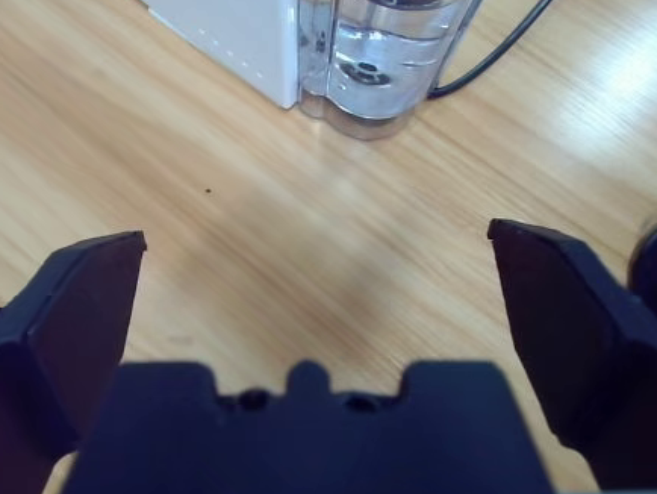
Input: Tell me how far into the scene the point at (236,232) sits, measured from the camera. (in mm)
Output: 269 mm
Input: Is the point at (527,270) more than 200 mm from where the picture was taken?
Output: no
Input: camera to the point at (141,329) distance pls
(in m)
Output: 0.249 m
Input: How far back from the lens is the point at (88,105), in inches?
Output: 11.3 in
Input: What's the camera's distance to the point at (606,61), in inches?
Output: 12.7 in
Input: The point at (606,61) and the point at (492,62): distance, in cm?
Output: 8.3 cm
